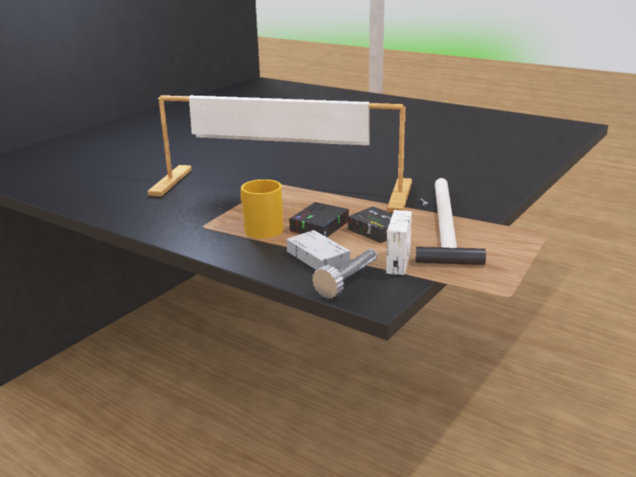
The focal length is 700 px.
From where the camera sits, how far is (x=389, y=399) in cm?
177.9

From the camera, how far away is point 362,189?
1.442 meters

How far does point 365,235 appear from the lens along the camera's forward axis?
1.229m

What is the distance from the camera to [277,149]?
169.7 cm

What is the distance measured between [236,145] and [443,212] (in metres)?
0.665

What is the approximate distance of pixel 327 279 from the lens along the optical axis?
102.7 cm

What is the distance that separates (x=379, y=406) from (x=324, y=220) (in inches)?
27.75

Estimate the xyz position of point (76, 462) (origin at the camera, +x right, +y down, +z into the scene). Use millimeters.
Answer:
(-552, 512, 1600)

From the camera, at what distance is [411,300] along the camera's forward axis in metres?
1.031

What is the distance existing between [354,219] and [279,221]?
0.132 meters

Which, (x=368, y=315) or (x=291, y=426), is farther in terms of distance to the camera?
(x=291, y=426)

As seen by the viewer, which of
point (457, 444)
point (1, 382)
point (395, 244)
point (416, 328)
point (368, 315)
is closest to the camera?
point (368, 315)

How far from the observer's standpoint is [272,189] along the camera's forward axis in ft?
4.139

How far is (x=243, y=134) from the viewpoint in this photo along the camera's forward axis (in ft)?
4.599

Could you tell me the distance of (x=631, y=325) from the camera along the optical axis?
2.065 meters

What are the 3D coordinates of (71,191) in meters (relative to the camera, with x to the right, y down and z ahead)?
(-0.517, -0.099, 1.469)

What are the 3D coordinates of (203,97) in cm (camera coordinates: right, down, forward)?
(-22.7, -28.1, 139.4)

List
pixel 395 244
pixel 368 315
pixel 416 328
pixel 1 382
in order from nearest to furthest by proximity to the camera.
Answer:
1. pixel 368 315
2. pixel 395 244
3. pixel 1 382
4. pixel 416 328

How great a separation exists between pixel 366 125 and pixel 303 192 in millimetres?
195

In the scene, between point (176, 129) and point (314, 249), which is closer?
point (314, 249)

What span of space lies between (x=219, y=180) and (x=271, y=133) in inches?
7.57

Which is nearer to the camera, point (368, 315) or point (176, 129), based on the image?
point (368, 315)

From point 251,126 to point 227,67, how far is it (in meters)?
0.986
